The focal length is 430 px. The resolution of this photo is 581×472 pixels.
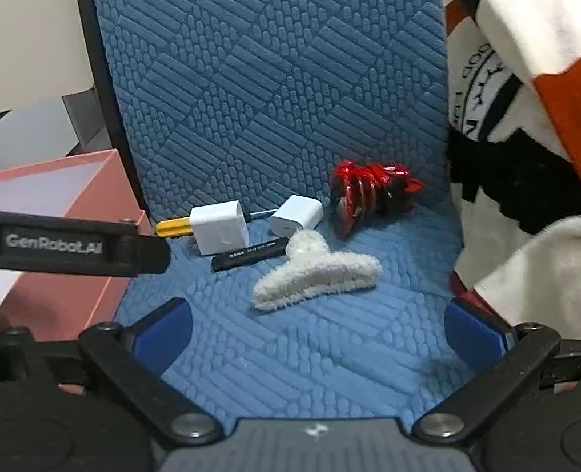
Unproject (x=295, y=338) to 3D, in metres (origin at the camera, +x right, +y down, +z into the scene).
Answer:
(0.004, 0.084, 0.340)

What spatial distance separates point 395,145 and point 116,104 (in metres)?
0.31

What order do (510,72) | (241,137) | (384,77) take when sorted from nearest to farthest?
(510,72)
(384,77)
(241,137)

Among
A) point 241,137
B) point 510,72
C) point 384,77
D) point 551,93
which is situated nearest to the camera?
point 551,93

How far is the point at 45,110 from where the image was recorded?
2.772 feet

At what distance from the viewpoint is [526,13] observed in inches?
9.57

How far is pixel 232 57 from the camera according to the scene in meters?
0.39

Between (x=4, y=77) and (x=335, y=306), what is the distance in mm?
508

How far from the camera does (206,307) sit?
385 mm

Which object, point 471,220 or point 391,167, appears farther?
point 391,167

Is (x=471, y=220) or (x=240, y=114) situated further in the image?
(x=240, y=114)

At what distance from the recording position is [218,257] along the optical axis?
42.7 cm

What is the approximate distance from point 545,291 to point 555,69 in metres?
0.14

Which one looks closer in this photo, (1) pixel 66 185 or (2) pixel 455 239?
(2) pixel 455 239

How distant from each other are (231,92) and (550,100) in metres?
0.30

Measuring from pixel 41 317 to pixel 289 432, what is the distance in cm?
30.3

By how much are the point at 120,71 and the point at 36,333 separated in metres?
0.28

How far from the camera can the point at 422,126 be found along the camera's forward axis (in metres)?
0.40

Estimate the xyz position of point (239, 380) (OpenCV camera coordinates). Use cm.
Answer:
(-4.0, 11.3, 31.5)

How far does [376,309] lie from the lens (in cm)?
35.1

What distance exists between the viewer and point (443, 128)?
1.285 feet

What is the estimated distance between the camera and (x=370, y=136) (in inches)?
16.42

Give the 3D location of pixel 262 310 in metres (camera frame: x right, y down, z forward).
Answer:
(-0.025, 0.065, 0.365)
